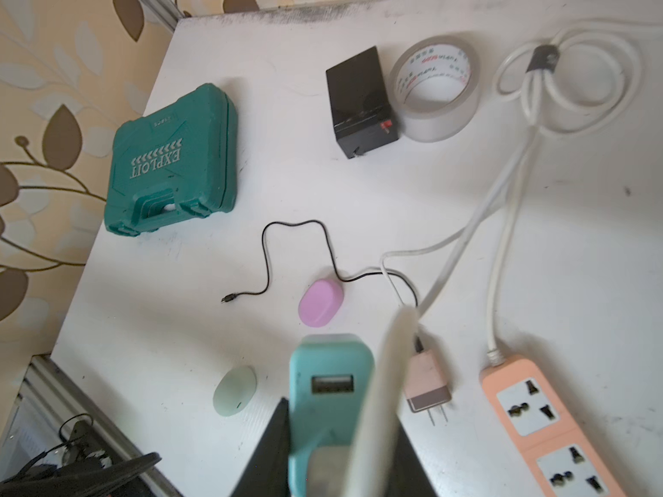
Operator: length the pale green oval case at [234, 390] please
Use mm. Roughly is fine. Tell me briefly.
Robot: around 75 millimetres
Operator: Does a 80 millimetres opening suffice to grasp the pale green oval case at [234, 390] across its width? Return a boolean.
Robot: True
Operator: Distance of the pale green oval case at [234, 390] from the lens? Use mm. Roughly is fine. Tell me briefly.
Robot: Roughly 381 millimetres from the viewpoint.
